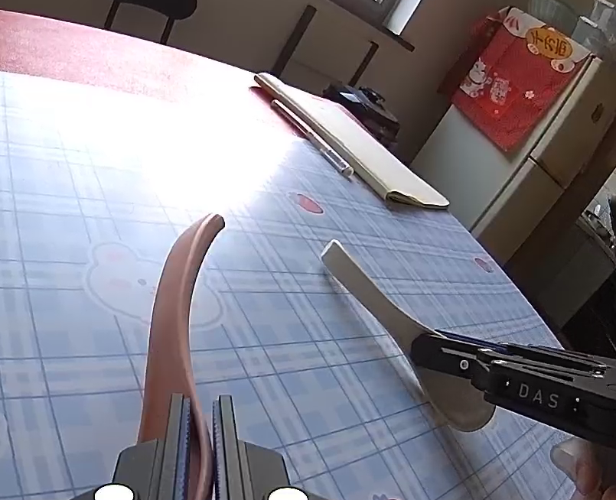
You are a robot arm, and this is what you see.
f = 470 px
lens-to-point (4,108) distance: 0.248 m.
measured depth of point (474,297): 0.436 m.
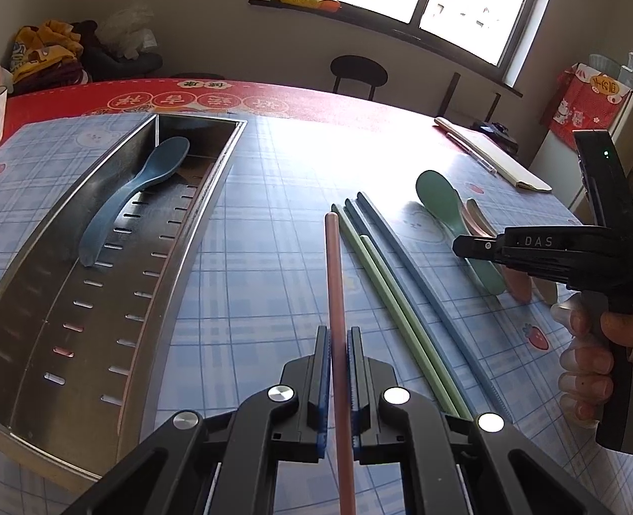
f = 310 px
lens-to-point (401,83) distance: 1.252 m.
measured depth of point (431,122): 0.614 m.
